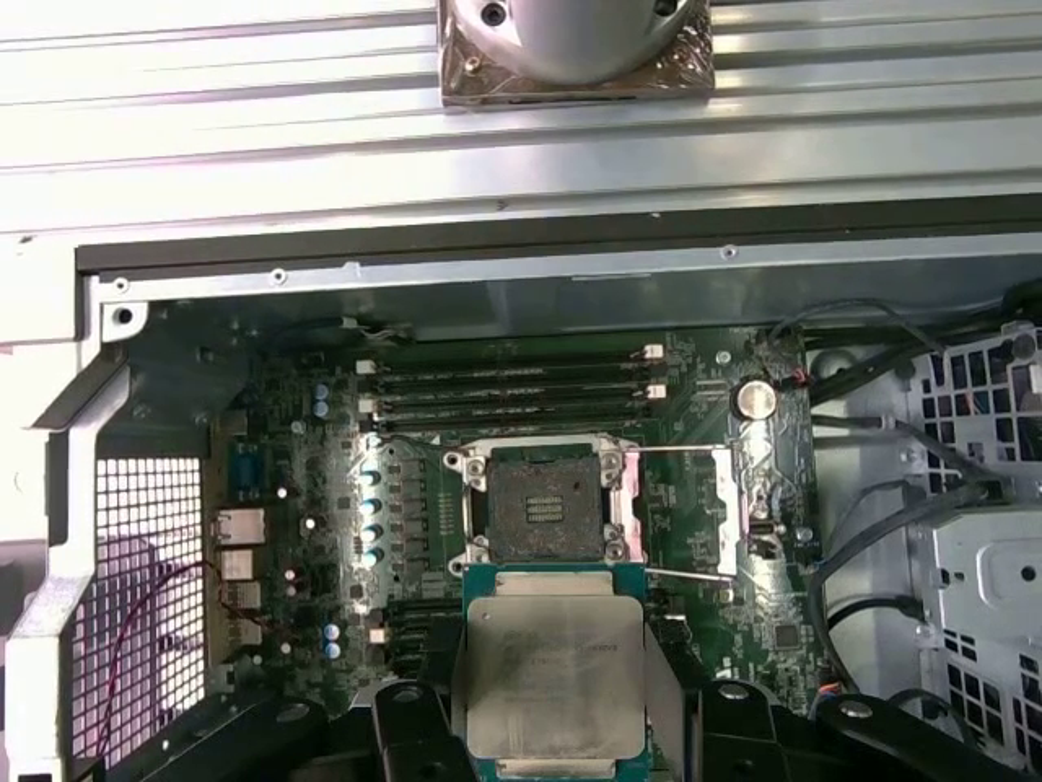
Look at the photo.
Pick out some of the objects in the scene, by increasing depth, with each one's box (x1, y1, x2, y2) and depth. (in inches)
black cable: [803, 303, 1008, 349]; 12.1 in
black cable: [887, 688, 979, 749]; 12.4 in
black cable: [812, 415, 1003, 481]; 12.5 in
black cable: [767, 298, 944, 354]; 12.9 in
black RAM slot: [386, 598, 461, 616]; 13.1 in
CPU socket: [443, 435, 643, 575]; 13.2 in
black cable: [827, 595, 923, 630]; 13.2 in
black RAM slot: [378, 345, 664, 376]; 13.3 in
black RAM slot: [378, 384, 645, 415]; 13.4 in
black RAM slot: [374, 404, 653, 433]; 13.4 in
silver round metal base: [449, 0, 690, 85]; 13.4 in
black RAM slot: [381, 398, 648, 422]; 13.4 in
black RAM slot: [360, 367, 655, 396]; 13.5 in
green computer motherboard: [228, 329, 824, 714]; 13.5 in
black cable: [809, 329, 995, 407]; 13.7 in

